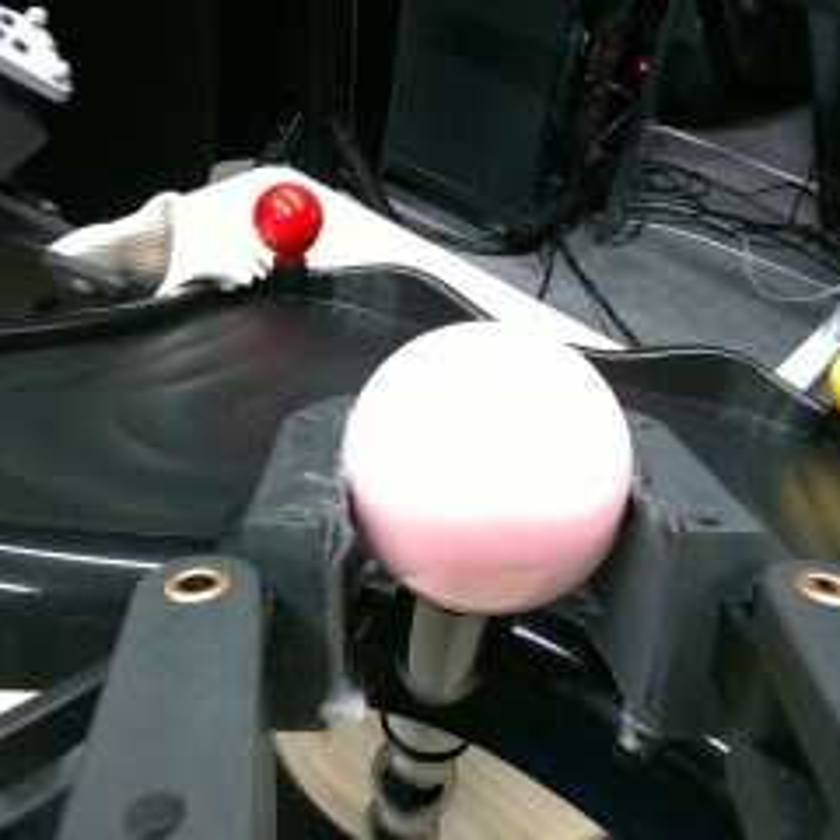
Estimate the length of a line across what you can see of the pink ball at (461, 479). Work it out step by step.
Physical span ~ 3.2 cm
Edge pixels: (366, 527), (617, 402)
Apparent span = sqrt((617 - 366)**2 + (527 - 402)**2) = 280 px
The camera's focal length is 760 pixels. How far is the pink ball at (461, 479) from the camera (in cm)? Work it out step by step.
Distance from the camera = focal length * physical span / apparent span = 760 * 3.2 / 280 = 8.7 cm
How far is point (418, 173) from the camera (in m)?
1.789
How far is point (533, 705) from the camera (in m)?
0.102
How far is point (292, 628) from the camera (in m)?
0.077
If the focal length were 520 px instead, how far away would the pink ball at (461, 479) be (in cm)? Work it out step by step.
Distance from the camera = focal length * physical span / apparent span = 520 * 3.2 / 280 = 5.9 cm
